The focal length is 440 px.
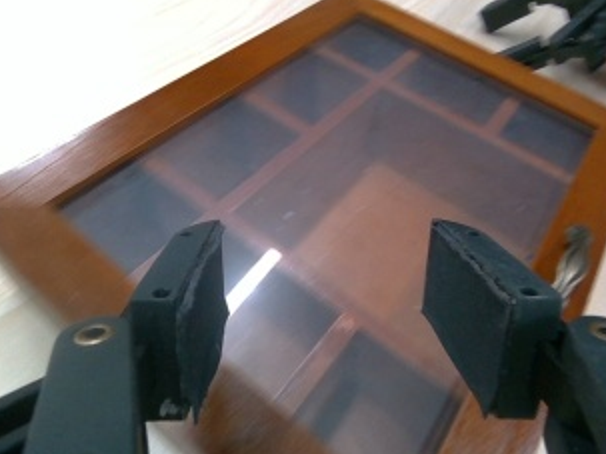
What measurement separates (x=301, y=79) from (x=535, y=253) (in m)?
0.142

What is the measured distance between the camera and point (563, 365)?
6.9 centimetres

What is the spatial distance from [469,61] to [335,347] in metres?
0.211

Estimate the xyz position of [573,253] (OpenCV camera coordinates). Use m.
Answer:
(0.107, 0.010, 0.177)

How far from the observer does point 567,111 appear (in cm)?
24.9

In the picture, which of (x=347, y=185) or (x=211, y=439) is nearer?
(x=211, y=439)

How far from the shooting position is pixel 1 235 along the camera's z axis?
13.8 cm

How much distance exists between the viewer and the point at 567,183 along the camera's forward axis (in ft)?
0.707

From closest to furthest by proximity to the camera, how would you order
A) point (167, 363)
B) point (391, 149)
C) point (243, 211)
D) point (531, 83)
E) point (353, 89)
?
1. point (167, 363)
2. point (243, 211)
3. point (391, 149)
4. point (353, 89)
5. point (531, 83)

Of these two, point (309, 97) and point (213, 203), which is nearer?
point (213, 203)

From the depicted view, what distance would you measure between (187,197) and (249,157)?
1.42 inches

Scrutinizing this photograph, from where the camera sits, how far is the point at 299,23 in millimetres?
260

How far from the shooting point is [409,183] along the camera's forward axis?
204 mm

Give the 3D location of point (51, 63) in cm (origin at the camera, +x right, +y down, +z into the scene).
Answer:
(-17.3, -11.3, 28.9)

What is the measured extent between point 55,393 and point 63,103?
264 mm

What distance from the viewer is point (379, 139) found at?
219mm

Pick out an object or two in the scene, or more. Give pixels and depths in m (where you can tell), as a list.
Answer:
- clasp (573,261): 0.174 m
- glass lid (421,157)

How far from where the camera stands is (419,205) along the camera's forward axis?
0.645 feet
